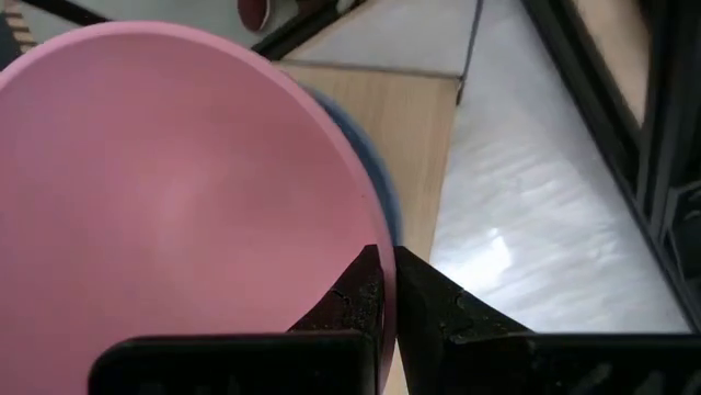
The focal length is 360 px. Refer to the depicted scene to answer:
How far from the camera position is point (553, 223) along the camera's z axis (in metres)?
0.24

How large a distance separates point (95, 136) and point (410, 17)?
0.715 feet

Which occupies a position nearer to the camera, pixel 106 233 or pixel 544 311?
pixel 106 233

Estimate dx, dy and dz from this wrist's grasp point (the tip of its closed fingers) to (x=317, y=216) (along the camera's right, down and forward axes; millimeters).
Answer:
(-25, -13, 33)

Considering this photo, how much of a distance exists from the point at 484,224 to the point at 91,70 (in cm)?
23.8

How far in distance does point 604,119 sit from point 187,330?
0.26 meters

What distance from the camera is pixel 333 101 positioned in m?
0.23

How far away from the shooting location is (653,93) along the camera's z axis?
0.14 m

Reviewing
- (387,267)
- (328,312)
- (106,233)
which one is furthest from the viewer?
(106,233)

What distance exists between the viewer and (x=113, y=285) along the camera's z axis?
0.15m

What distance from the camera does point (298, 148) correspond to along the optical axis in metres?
0.13

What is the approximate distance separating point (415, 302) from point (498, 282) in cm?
20.8

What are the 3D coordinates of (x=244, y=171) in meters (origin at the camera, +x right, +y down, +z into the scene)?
(-0.046, -0.013, 0.151)

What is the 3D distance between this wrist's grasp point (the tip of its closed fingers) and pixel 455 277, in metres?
0.17

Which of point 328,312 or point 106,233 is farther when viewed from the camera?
point 106,233

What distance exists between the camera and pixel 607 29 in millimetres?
218

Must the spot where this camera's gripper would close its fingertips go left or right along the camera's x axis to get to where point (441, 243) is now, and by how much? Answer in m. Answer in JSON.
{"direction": "right", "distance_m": 0.056}

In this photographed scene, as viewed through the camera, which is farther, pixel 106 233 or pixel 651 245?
pixel 651 245

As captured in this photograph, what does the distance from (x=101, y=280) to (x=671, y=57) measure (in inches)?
9.40

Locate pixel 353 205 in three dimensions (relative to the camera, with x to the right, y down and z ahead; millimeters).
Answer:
(0, 1, 125)

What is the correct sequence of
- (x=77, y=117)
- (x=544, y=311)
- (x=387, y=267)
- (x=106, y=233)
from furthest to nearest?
(x=544, y=311) → (x=106, y=233) → (x=77, y=117) → (x=387, y=267)

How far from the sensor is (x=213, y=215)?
15.7cm

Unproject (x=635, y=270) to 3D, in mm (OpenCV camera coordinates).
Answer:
(188, 46, 233)

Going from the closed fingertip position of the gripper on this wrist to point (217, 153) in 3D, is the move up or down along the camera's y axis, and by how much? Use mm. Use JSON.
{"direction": "up", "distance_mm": 39}

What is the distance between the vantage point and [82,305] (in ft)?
0.47

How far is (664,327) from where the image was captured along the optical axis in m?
0.23
